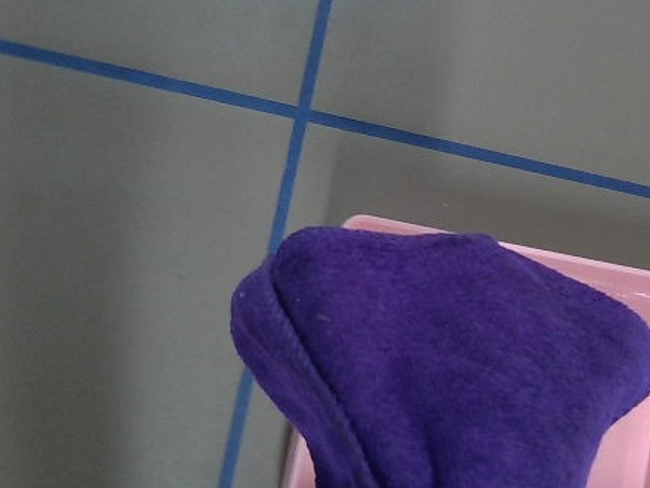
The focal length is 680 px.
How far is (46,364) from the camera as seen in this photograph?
472 millimetres

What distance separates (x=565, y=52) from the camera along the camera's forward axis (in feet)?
1.71

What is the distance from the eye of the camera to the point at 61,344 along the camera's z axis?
47.4cm

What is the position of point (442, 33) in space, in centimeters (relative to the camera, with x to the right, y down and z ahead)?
(8.9, -16.0, 50.6)

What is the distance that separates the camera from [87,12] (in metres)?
0.47

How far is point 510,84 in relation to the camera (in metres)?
0.51

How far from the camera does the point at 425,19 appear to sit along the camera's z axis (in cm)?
50.4

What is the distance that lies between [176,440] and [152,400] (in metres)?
0.03

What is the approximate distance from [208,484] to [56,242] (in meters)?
0.20

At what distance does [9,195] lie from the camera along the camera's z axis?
46.8 cm

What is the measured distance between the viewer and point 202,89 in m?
0.48

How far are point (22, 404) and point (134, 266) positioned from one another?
0.373 ft

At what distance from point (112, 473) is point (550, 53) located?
44.3 cm

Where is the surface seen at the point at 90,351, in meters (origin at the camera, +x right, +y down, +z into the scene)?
(-0.156, 0.072, 0.476)

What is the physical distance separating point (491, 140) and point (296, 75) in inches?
6.12

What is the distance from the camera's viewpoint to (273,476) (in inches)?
19.45

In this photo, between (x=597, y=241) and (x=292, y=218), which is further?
(x=597, y=241)

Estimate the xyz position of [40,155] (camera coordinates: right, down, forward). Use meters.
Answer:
(-0.189, -0.059, 0.470)

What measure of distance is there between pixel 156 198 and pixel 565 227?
0.31 meters

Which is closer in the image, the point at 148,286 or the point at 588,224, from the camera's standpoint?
the point at 148,286
